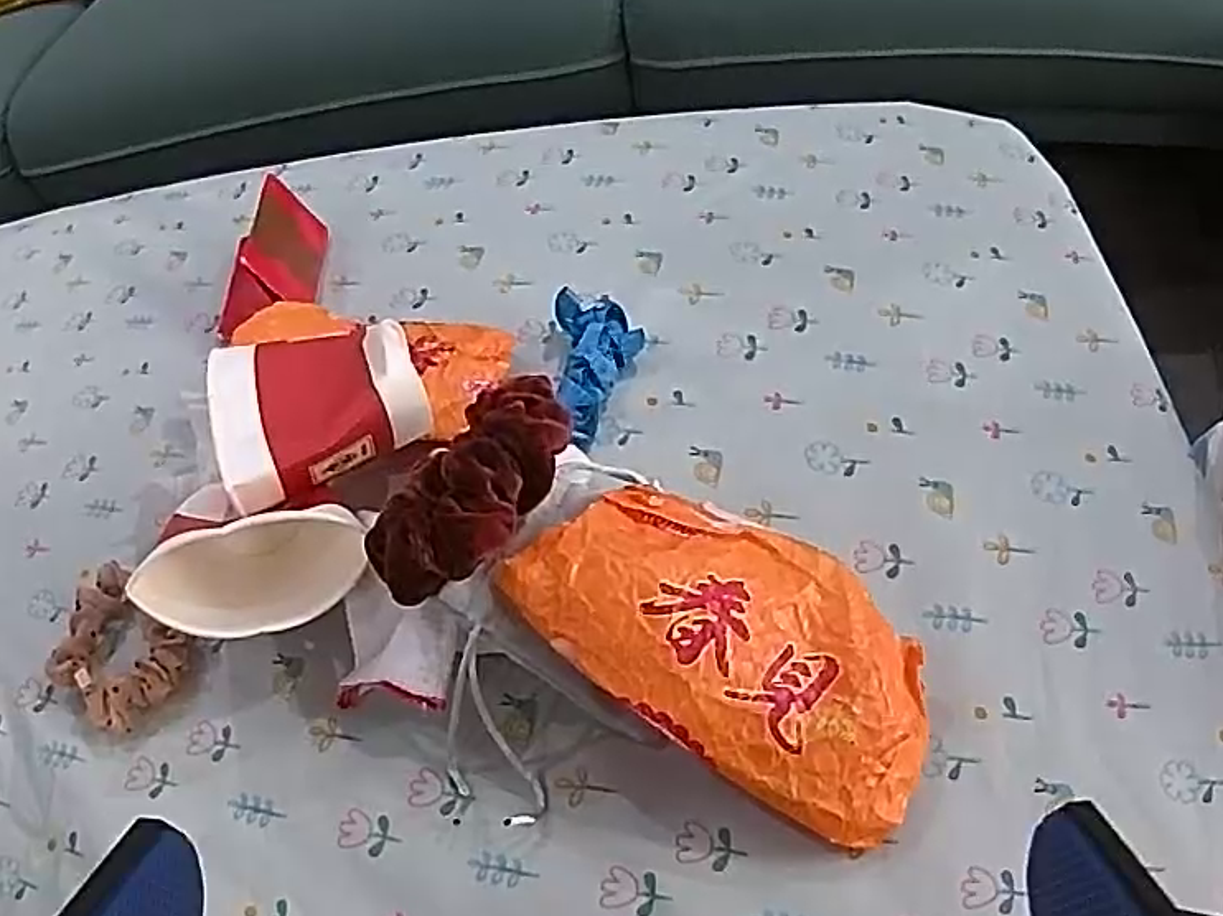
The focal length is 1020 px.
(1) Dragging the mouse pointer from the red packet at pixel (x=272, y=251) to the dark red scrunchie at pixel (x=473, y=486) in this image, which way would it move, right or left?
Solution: right
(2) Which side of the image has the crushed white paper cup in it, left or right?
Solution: left
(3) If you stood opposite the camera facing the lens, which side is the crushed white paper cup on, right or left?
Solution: right
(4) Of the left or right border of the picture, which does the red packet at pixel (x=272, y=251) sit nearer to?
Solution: left
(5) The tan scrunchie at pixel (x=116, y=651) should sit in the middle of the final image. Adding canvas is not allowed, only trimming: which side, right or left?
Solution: right
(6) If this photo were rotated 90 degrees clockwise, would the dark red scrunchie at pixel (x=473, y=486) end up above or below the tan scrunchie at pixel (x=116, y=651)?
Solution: below
